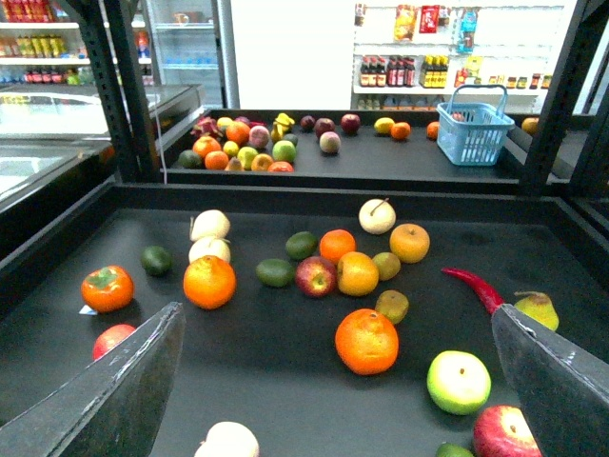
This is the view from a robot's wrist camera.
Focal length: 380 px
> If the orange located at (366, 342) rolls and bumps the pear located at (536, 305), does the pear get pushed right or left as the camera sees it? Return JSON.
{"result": "right"}
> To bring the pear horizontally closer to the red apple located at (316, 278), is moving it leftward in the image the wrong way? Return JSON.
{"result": "no"}
